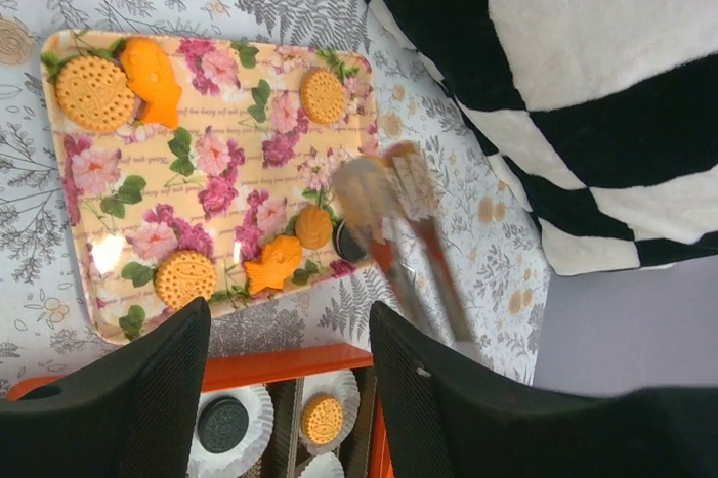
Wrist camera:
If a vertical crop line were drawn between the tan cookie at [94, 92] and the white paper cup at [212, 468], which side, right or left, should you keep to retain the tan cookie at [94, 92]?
Left.
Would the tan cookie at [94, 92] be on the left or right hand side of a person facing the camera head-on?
Right.
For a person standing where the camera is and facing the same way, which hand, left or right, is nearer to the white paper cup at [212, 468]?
Left.
